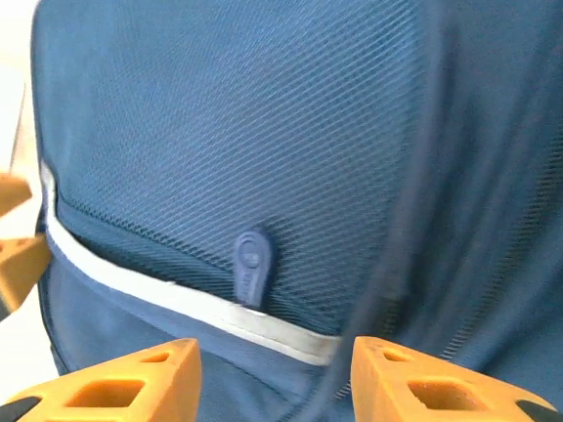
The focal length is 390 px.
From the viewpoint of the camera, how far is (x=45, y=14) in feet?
0.639

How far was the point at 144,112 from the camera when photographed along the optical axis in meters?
0.144

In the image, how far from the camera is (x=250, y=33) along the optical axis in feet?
0.387

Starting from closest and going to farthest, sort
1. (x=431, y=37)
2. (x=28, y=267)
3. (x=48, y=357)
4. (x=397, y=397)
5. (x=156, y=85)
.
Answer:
(x=397, y=397)
(x=431, y=37)
(x=156, y=85)
(x=28, y=267)
(x=48, y=357)

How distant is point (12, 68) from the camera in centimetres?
47.0

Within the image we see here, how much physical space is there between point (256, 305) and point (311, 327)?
1.7cm

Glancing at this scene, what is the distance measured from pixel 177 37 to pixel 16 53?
0.455m

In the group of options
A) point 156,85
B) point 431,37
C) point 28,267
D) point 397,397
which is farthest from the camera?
point 28,267

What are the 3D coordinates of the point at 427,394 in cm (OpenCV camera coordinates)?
(2.8, 3.5, 7.2)

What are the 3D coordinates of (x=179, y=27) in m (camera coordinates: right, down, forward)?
(-0.037, -0.066, 0.138)

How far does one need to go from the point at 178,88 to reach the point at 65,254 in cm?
9.3

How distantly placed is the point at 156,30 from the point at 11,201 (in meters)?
0.202

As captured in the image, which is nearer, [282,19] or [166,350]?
[166,350]

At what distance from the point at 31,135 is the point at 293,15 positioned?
1.391ft

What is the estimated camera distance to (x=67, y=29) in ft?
0.599

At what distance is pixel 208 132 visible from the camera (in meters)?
0.125

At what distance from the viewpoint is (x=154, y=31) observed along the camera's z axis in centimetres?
14.6

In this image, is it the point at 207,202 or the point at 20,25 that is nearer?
the point at 207,202

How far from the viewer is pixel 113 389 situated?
0.072 meters

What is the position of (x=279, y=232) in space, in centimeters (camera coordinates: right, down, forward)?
(-0.1, 0.6, 11.0)

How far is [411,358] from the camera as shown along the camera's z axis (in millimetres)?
79

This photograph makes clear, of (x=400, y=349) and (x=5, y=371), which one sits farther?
(x=5, y=371)

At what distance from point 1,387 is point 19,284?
0.309 meters
